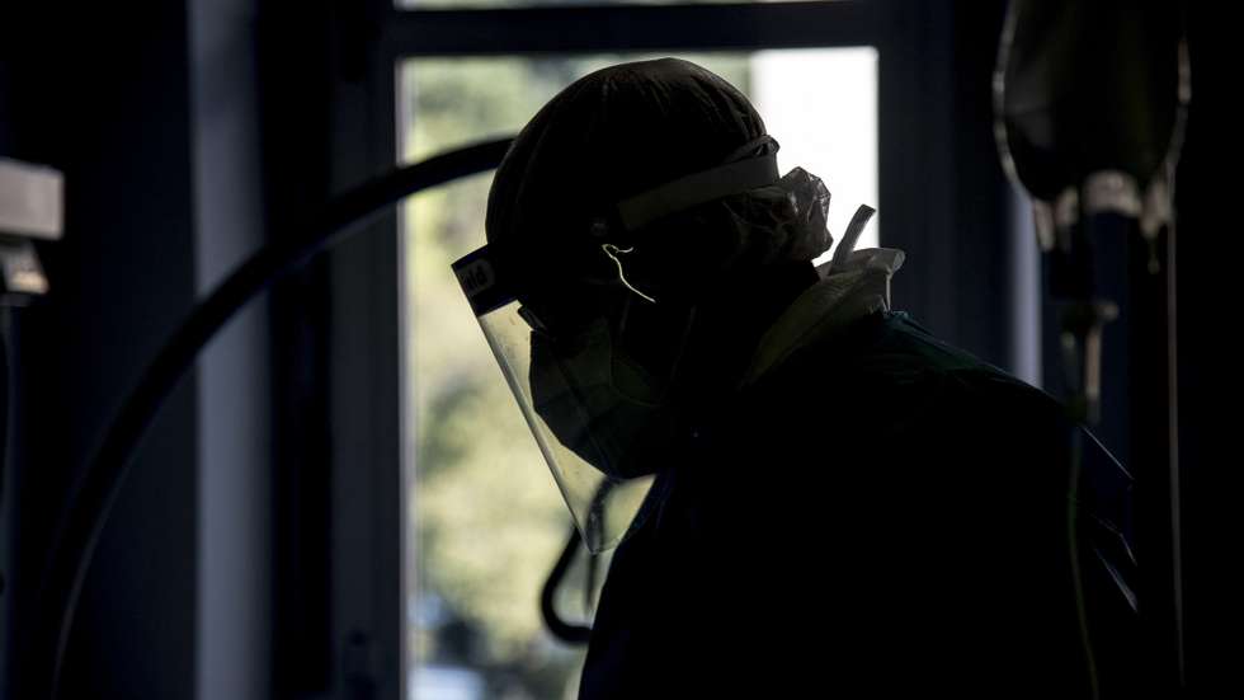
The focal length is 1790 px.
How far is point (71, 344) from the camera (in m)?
1.677
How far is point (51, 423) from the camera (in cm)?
168.2
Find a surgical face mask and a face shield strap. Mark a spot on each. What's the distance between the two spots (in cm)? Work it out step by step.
Surgical face mask: pixel (602, 402), depth ≈ 116.0 cm
Face shield strap: pixel (701, 188), depth ≈ 110.2 cm
Gap in the image plane ≈ 14.7 cm
Depth gap = 116.0 - 110.2 = 5.8 cm
Total distance = √(gap in the image plane² + depth gap²) = √(14.7² + 5.8²) = 15.8 cm
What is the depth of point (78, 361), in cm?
167.9
